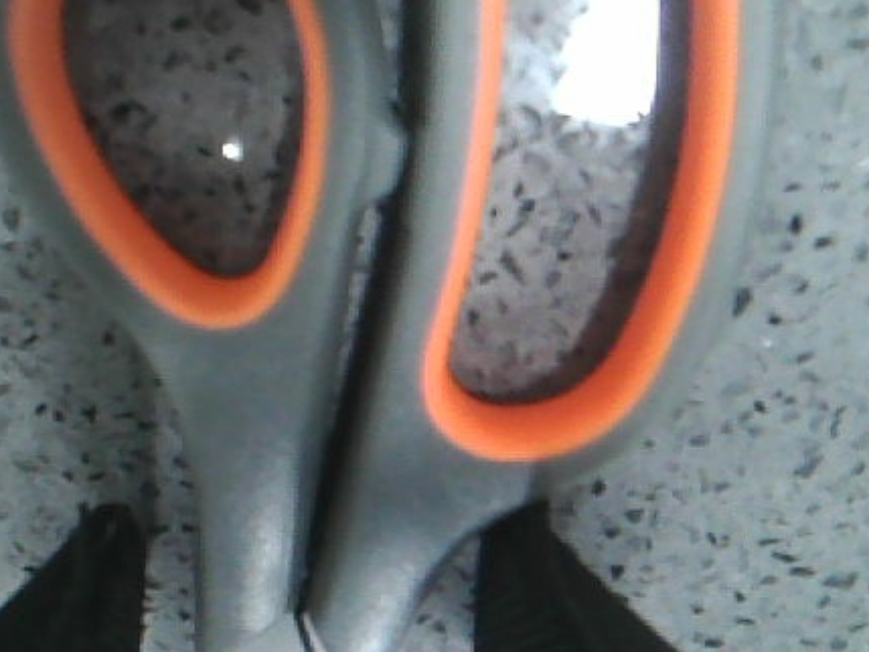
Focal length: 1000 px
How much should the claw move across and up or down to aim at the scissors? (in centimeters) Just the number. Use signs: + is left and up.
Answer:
[-1.1, 1.5]
